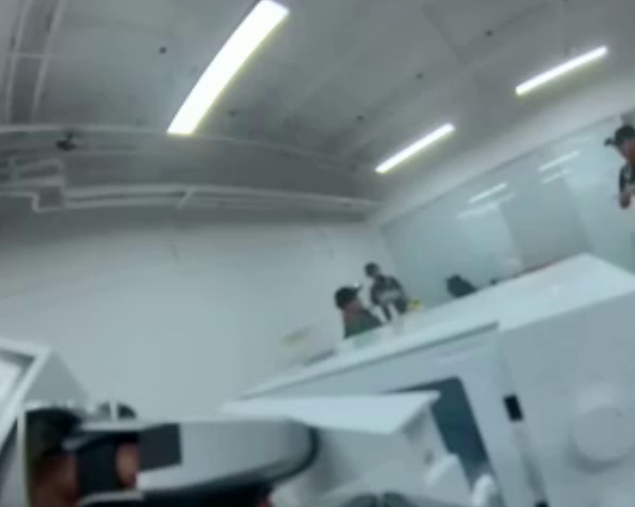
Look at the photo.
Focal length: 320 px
Q1. need distance the point at [307, 160] to the microwave @ [610, 400]
1: 8.09 m 2: 12.00 m 3: 5.45 m
A1. 3

Q2. How far back from the lens is the point at [338, 365]?
1: 0.30 m 2: 0.95 m 3: 0.53 m 4: 1.68 m
A2. 1

Q3. What distance separates the microwave @ [610, 400] from the camera?
1: 0.27 m 2: 0.18 m 3: 0.12 m
A3. 3

Q4. Quick check: how far is the point at [480, 115] from the point at [409, 251]?
1: 1.41 m 2: 8.55 m 3: 4.69 m 4: 2.58 m
A4. 4

